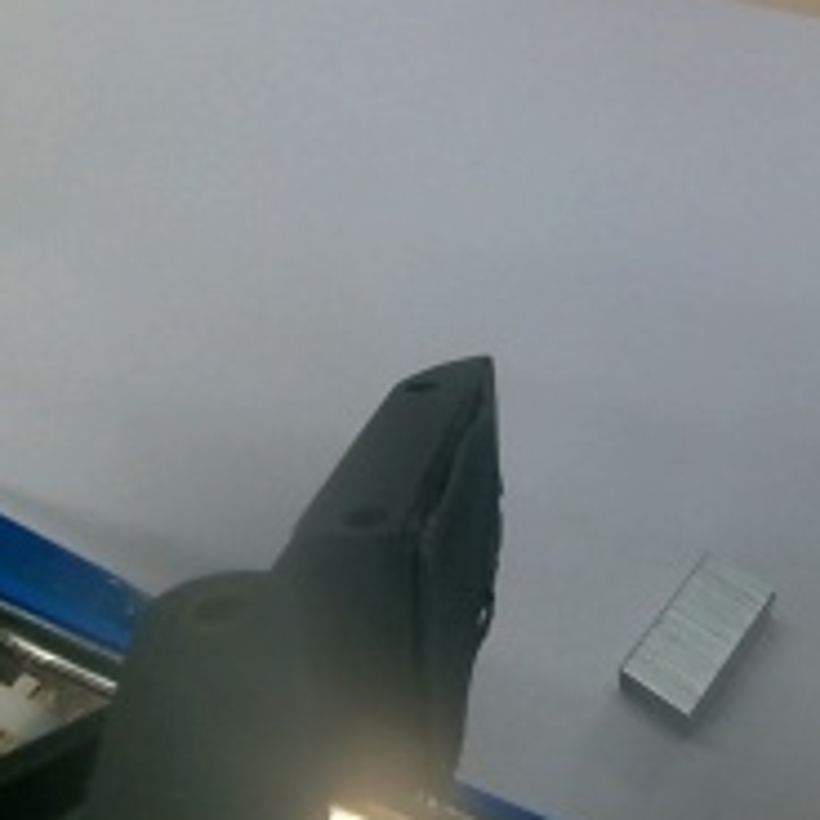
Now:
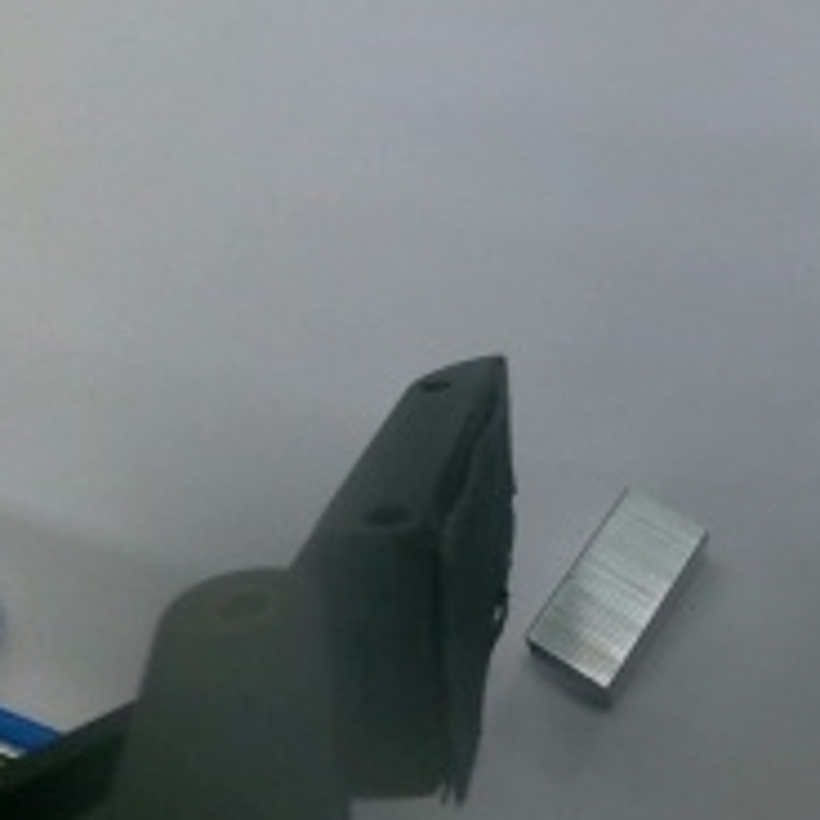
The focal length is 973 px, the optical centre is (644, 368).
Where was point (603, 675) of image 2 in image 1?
[686, 705]
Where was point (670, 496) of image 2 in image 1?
[743, 562]
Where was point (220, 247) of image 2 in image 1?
[362, 337]
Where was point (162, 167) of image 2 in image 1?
[315, 270]
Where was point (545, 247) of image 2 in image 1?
[639, 350]
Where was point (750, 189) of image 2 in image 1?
[815, 310]
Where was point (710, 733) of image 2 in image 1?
[777, 764]
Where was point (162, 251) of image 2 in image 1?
[314, 339]
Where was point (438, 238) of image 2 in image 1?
[547, 339]
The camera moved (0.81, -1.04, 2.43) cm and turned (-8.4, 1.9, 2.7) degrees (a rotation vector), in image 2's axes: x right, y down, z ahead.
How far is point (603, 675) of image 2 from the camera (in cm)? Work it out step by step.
Match in image 1: (686, 705)
Lens distortion: small
Without the rotation = (686, 705) rotated by (8.4, -1.9, -2.7) degrees = (665, 550)
Disparity in y = 550 − 675 = -125 px
Pixels from centre = 550 − 368 = 182 px
Depth = (focal length × move down − pixels from centre × move ahead) / disparity = (973 × (-1.04) − 182 × 2.43) / (-125) = (-1011.92 − 442.26) / (-125) = -1454.18 / (-125) = 11.6 cm
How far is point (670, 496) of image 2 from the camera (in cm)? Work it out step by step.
Match in image 1: (743, 562)
Lens distortion: small
Without the rotation = (743, 562) rotated by (8.4, -1.9, -2.7) degrees = (715, 413)
Disparity in y = 413 − 496 = -83 px
Pixels from centre = 413 − 368 = 45 px
Depth = (focal length × move down − pixels from centre × move ahead) / disparity = (973 × (-1.04) − 45 × 2.43) / (-83) = (-1011.92 − 109.35) / (-83) = -1121.27 / (-83) = 13.5 cm
